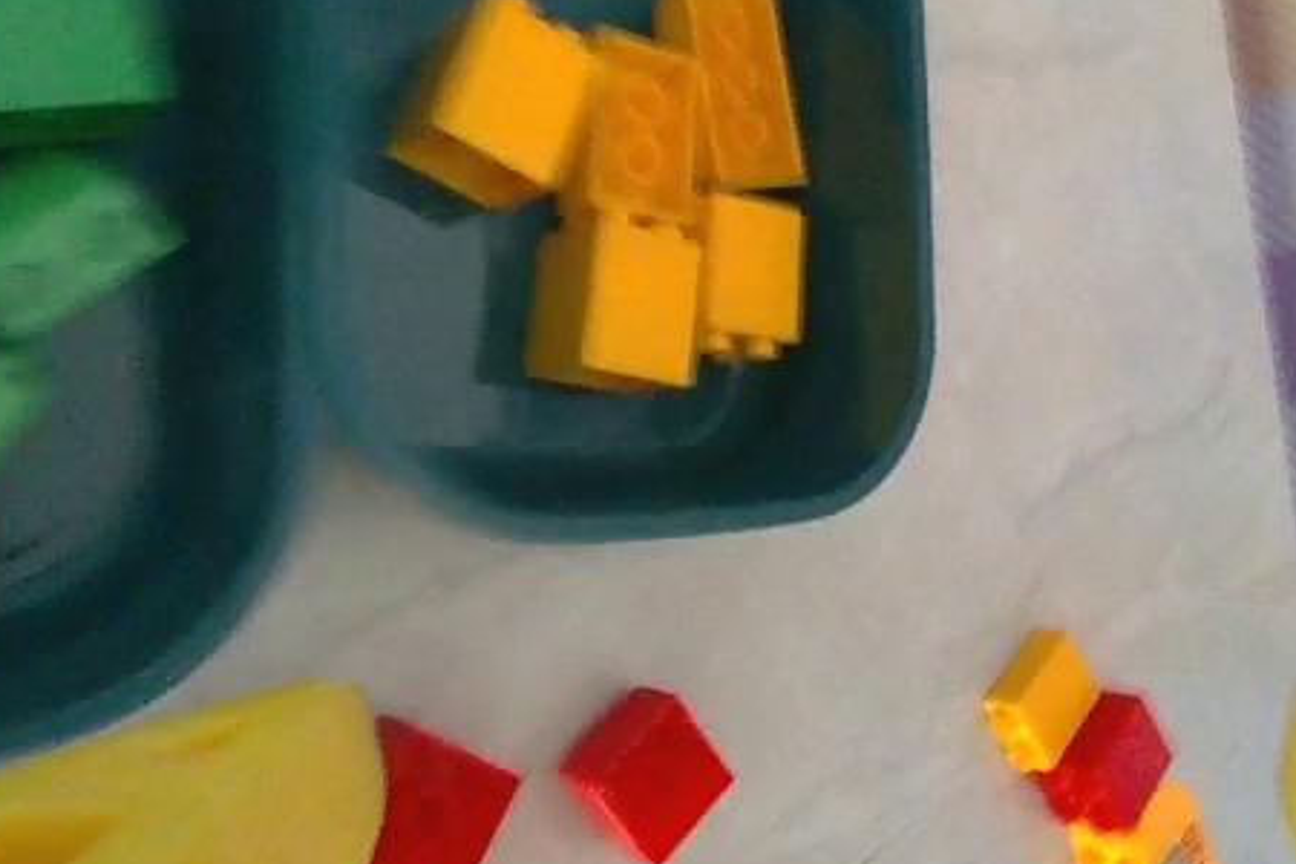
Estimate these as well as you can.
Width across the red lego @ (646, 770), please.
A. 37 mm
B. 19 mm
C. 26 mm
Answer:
A
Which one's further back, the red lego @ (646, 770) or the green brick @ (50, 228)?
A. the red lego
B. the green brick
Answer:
A
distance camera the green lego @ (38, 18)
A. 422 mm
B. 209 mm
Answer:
B
